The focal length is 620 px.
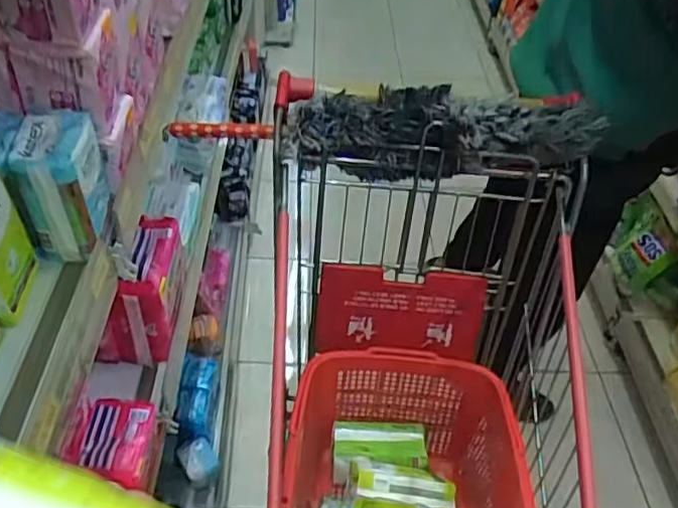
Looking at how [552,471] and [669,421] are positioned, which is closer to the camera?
[552,471]

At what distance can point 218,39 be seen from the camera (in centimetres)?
206.3

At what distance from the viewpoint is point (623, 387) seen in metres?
1.743

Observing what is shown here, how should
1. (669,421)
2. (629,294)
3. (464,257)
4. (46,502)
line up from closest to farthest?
1. (46,502)
2. (464,257)
3. (669,421)
4. (629,294)

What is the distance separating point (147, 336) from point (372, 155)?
1.559ft

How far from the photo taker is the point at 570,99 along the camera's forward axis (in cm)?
84.7

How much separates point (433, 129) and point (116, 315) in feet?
1.883

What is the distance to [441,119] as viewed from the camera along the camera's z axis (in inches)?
32.09

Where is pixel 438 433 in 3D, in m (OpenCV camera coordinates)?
(0.178, 0.320, 1.106)

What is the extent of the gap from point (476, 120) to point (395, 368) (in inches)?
14.84

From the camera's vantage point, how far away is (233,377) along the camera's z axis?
66.14 inches

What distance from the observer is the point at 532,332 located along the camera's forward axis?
96.1 centimetres

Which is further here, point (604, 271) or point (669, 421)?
point (604, 271)

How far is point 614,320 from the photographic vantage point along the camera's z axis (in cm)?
179.1

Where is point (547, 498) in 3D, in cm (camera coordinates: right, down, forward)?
(26.4, 31.1, 78.9)

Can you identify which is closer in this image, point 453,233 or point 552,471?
point 552,471

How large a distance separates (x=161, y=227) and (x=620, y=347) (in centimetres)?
136.7

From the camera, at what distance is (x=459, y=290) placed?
0.956 metres

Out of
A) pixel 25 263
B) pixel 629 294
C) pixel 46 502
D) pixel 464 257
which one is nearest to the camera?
pixel 46 502

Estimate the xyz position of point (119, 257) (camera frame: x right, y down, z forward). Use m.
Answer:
(-0.259, 0.004, 0.722)

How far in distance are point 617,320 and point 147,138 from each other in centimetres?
143.7

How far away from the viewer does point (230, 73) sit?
225.9 centimetres

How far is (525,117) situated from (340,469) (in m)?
0.579
